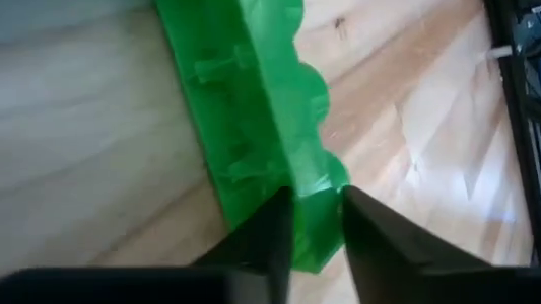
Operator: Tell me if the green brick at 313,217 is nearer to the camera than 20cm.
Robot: yes
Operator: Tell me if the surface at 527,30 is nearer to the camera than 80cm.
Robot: yes
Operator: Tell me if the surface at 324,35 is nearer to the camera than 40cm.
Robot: yes
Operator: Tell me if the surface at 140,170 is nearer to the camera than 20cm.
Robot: yes
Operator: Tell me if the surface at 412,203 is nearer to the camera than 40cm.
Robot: yes
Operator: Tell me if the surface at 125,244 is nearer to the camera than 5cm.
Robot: no
